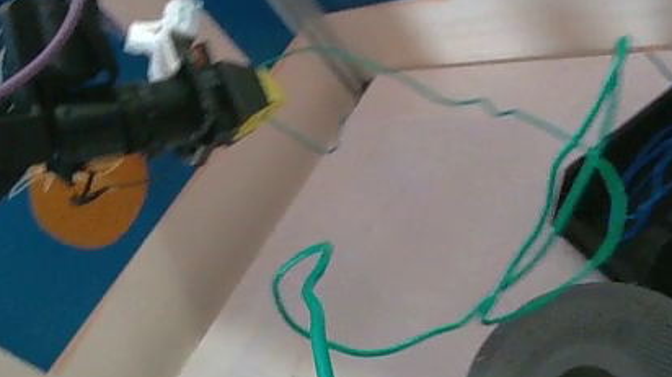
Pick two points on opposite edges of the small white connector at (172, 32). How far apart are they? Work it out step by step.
Physical span ≈ 6.2 cm
Endpoints: (146, 55), (201, 9)
Span in the image = √((201 - 146)² + (55 - 9)²) = 72 px
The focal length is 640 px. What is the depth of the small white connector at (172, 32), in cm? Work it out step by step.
Depth = focal length × physical span / span in the image = 640 × 6.2 / 72 = 55.1 cm
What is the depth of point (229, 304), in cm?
91.0
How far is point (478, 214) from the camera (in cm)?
74.0
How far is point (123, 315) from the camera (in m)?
0.88
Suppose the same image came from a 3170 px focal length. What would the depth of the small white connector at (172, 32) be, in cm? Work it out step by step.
Depth = focal length × physical span / span in the image = 3170 × 6.2 / 72 = 273.0 cm
